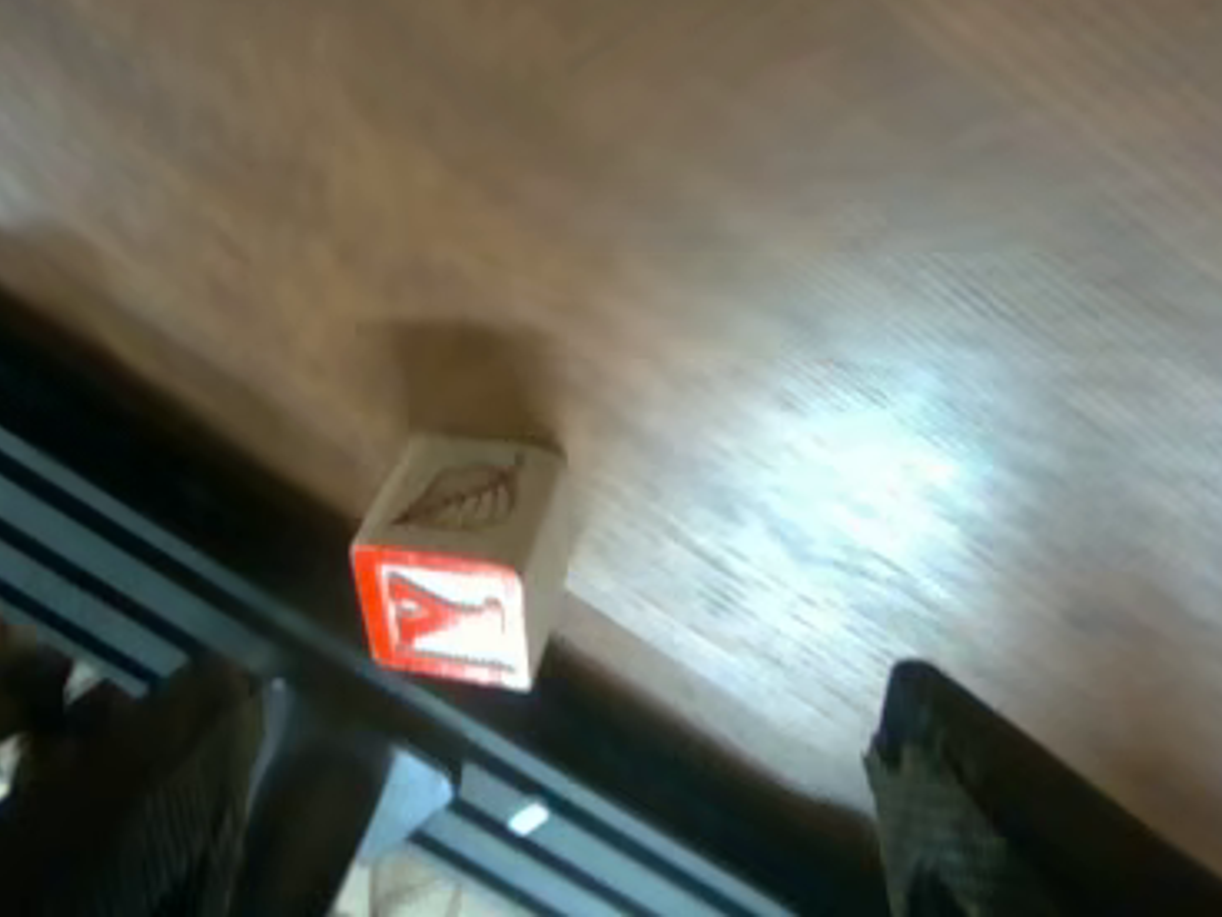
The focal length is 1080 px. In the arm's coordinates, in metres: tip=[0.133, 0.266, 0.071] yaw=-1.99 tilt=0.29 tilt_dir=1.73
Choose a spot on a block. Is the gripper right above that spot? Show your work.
Block: at (459, 546)
Spot straight below the gripper: (696, 247)
Gap right in the image ~ -0.031 m
Gap up in the image ~ -0.046 m
Image right, in the arm's axes = (cos(yaw), sin(yaw)) = (cos(-1.99), sin(-1.99)) = (-0.407, -0.913)
Image up, in the arm's axes = (-sin(yaw), cos(yaw)) = (0.913, -0.407)
Move = gap right * image right + gap up * image up = -0.031 * (-0.407, -0.913) + (-0.046) * (0.913, -0.407) = (-0.029, 0.047) m
New position = tip + move = (0.133, 0.266) + (-0.029, 0.047) = (0.104, 0.313) m
Distance to move = sqrt((-0.029)**2 + 0.047**2) = 0.055 m
Lined up (within 0.02 m)? 0.055 >= 0.02, so no
